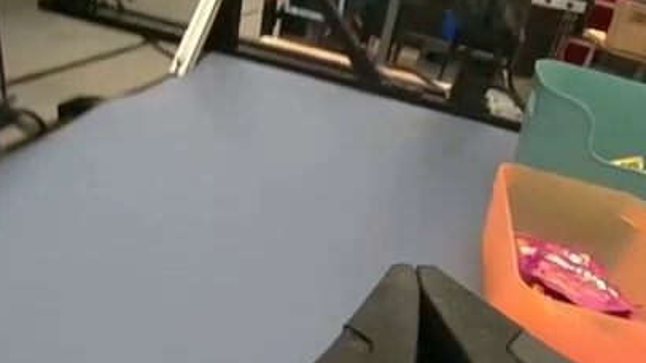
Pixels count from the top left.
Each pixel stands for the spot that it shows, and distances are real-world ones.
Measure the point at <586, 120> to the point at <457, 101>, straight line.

29.2 cm

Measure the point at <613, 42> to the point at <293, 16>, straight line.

164.5 cm

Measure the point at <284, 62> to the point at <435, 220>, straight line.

38.3 cm

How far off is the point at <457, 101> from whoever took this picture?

70.5 cm

